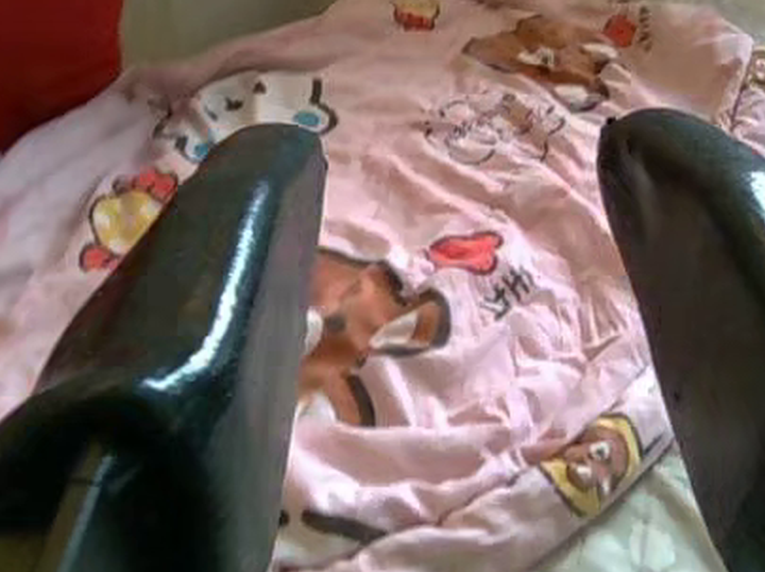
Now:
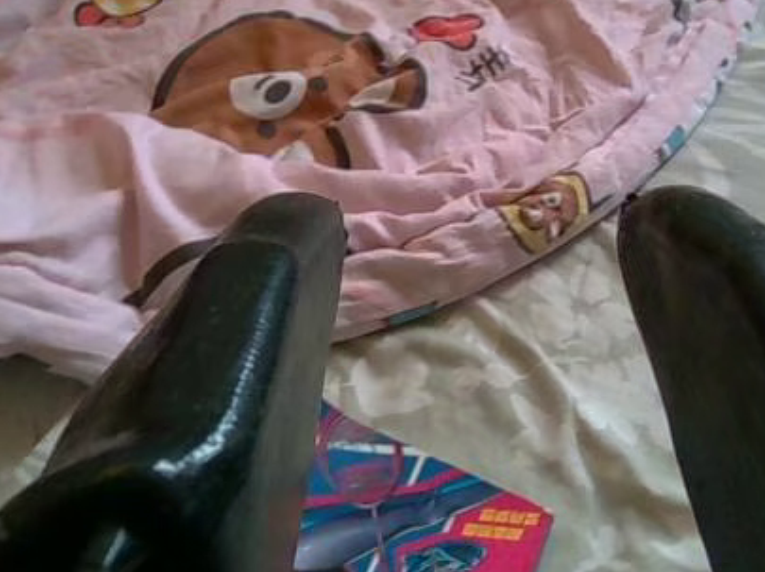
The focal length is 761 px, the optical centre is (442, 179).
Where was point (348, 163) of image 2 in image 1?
[373, 419]
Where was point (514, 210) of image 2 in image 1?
[560, 468]
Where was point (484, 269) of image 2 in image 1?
[533, 543]
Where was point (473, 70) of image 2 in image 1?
[497, 296]
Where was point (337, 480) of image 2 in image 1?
out of view
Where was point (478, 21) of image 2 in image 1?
[497, 239]
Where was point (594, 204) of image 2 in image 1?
[644, 449]
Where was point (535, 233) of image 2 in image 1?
[586, 493]
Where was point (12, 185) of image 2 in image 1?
hidden
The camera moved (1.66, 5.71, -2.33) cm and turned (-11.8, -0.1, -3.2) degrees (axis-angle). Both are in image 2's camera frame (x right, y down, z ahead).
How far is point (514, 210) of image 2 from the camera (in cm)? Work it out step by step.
Match in image 1: (560, 468)
Lens distortion: small
Corrected for the turn = (560, 468) rotated by (11.8, 0.1, 3.2) degrees = (544, 305)
Disparity in y = 305 − 210 = 95 px
Pixels from centre = 305 − 179 = 126 px
Depth = (focal length × move down − pixels from centre × move ahead) ÷ disparity = (761 × 5.71 − 126 × (-2.33)) ÷ 95 = (4345.31 − (-293.58)) ÷ 95 = 4638.89 ÷ 95 = 48.8 cm
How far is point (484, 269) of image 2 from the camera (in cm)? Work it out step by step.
Match in image 1: (533, 543)
Lens distortion: small
Corrected for the turn = (533, 543) rotated by (11.8, 0.1, 3.2) degrees = (513, 370)
Disparity in y = 370 − 269 = 101 px
Pixels from centre = 370 − 179 = 191 px
Depth = (focal length × move down − pixels from centre × move ahead) ÷ disparity = (761 × 5.71 − 191 × (-2.33)) ÷ 101 = (4345.31 − (-445.03)) ÷ 101 = 4790.34 ÷ 101 = 47.4 cm
